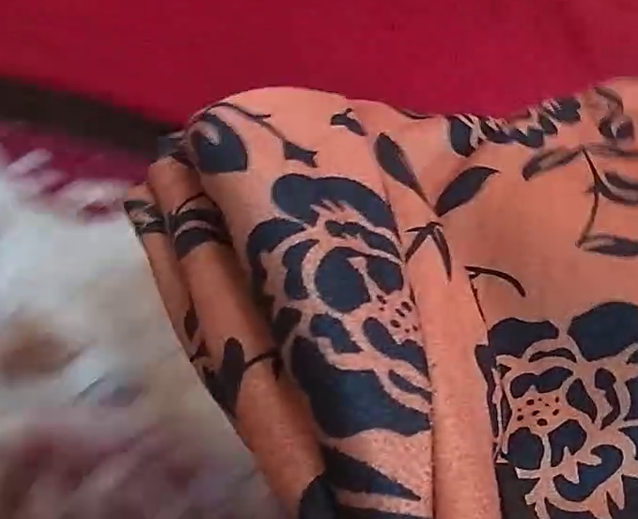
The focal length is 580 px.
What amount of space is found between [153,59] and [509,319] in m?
0.355

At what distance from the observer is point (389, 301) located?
0.338ft

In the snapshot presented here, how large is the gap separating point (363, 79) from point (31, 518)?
383mm

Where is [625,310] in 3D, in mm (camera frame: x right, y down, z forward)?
(79, 12, 135)

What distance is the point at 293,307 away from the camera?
0.318 ft

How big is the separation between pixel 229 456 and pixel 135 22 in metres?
0.322

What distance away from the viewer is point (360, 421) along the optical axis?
0.087 meters

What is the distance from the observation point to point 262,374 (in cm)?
10.0

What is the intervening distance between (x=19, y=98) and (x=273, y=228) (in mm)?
371

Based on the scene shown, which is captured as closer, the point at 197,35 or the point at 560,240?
the point at 560,240

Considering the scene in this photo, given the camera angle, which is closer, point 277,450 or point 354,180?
point 277,450

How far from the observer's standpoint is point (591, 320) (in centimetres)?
13.6

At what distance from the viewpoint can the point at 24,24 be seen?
369 millimetres

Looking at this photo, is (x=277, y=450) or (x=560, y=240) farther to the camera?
(x=560, y=240)

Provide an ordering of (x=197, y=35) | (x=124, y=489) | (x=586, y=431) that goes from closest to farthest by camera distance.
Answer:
(x=586, y=431) → (x=124, y=489) → (x=197, y=35)

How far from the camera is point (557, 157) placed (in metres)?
0.178

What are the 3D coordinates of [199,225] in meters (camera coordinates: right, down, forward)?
(-0.026, -0.008, 0.121)

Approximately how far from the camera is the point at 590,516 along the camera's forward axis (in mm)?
109

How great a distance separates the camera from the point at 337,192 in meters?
0.119

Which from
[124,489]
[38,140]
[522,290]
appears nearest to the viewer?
[522,290]

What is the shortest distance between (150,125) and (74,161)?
83 millimetres

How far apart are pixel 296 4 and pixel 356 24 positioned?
5.1cm

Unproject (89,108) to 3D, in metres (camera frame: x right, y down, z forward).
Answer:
(-0.173, -0.114, 0.399)
